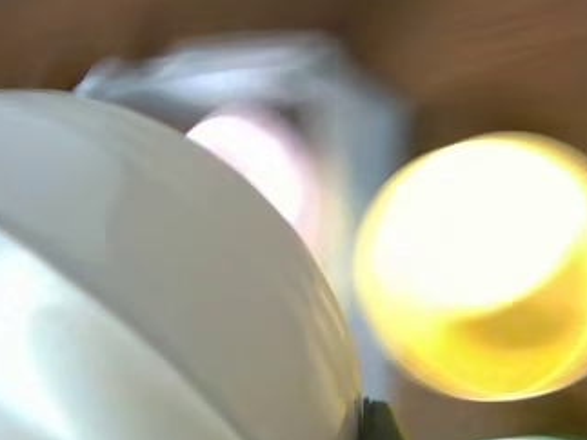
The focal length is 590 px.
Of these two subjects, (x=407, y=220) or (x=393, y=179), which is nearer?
(x=407, y=220)

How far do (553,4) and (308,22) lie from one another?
0.156 metres

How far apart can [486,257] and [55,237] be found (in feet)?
0.914

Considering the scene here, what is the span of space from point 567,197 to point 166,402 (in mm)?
234

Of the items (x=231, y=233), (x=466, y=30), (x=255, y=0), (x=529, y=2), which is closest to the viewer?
(x=231, y=233)

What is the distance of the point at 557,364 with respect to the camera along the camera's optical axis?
26.7cm

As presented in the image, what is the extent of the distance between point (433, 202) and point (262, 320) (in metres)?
0.247

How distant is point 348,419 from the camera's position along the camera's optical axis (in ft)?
0.279

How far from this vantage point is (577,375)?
28.4cm

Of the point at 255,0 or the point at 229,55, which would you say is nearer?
the point at 229,55

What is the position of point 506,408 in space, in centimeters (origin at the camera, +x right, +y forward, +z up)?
(11.3, 30.5, -10.0)

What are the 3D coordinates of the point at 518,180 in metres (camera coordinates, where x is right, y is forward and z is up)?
(0.117, 0.298, 0.020)

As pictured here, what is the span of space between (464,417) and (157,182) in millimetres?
285

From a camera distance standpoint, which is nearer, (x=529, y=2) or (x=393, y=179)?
(x=529, y=2)

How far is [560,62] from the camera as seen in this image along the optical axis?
291 millimetres

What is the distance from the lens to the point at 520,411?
0.985 ft

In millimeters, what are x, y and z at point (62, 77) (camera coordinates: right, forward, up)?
(-209, 551, 130)

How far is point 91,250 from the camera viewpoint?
0.065 metres

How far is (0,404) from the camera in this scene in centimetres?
13.0

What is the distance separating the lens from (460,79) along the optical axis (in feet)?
1.062

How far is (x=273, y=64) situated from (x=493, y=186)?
0.130m

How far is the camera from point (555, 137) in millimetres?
293

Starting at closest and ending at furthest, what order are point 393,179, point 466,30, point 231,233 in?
point 231,233 → point 466,30 → point 393,179
